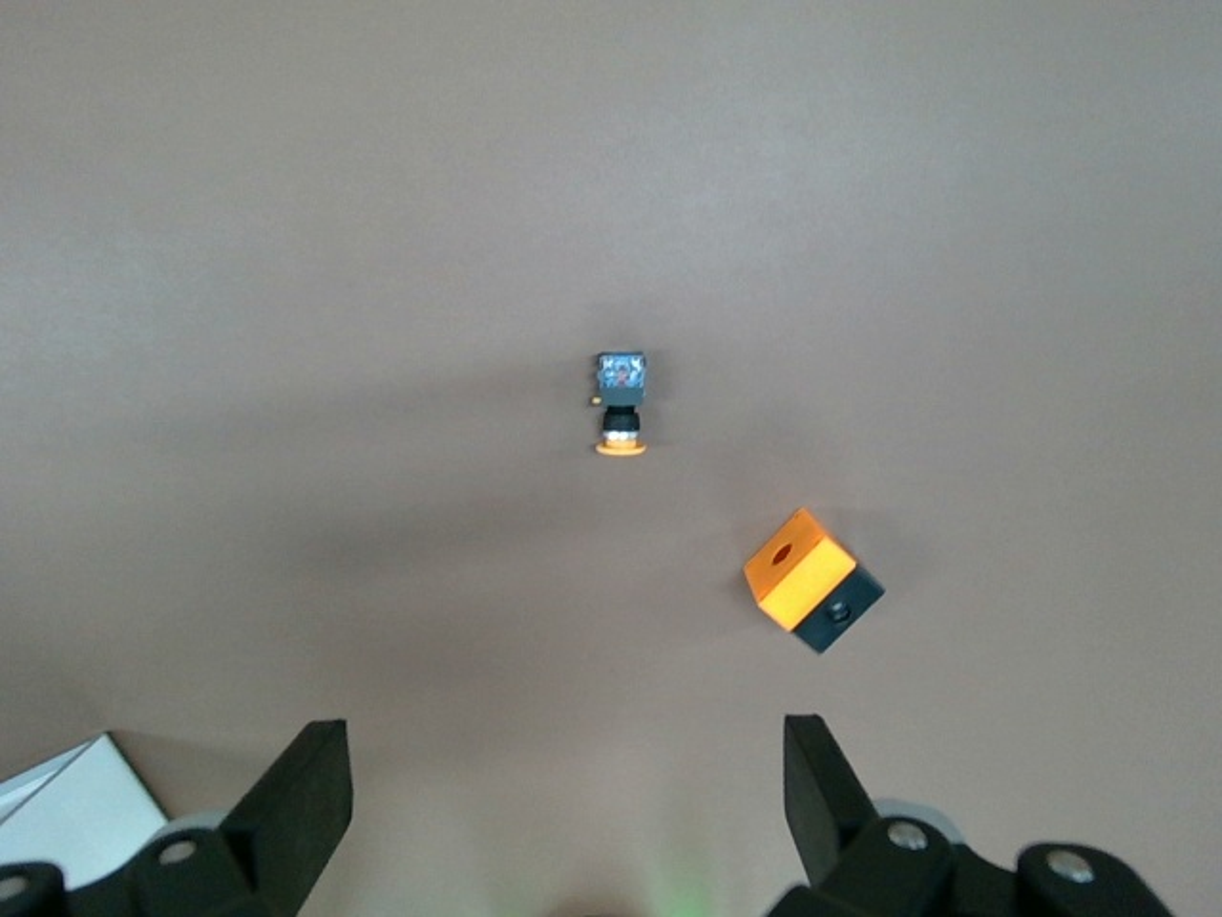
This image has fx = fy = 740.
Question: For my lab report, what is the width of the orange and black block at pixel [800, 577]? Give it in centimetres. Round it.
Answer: 9

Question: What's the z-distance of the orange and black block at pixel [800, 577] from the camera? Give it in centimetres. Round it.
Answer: 54

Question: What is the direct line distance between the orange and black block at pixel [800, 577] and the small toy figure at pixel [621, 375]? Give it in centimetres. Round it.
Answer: 20

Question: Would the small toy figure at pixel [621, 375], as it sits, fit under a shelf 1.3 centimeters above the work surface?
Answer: no

